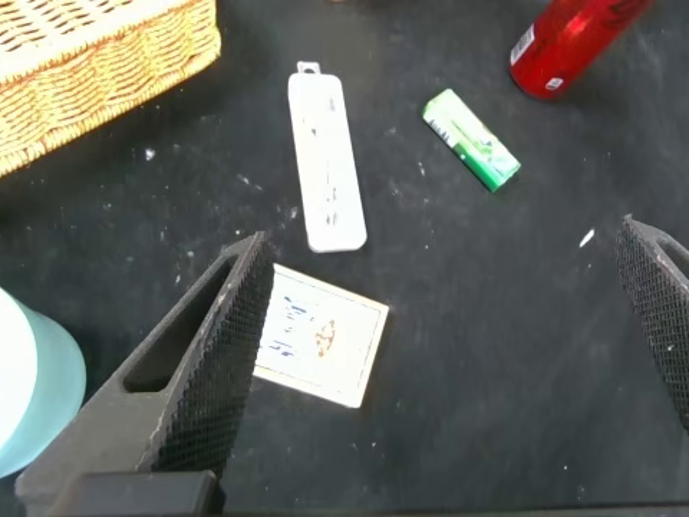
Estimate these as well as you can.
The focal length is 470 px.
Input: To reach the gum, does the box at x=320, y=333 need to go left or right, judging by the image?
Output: right
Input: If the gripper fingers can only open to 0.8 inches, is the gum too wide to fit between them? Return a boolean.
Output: true
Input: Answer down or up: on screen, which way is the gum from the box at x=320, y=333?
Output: up
